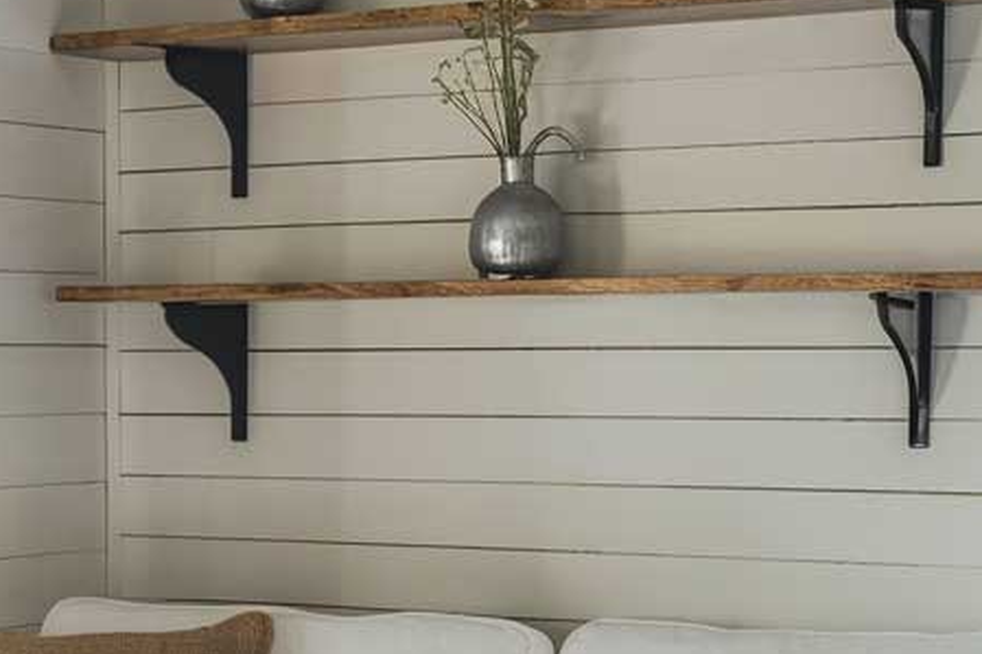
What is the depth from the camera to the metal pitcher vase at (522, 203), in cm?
400.4
